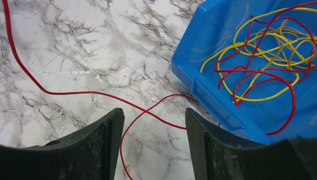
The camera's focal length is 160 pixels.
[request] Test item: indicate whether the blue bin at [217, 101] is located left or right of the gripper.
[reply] Right.
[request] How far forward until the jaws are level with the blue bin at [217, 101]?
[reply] 2.4 centimeters.
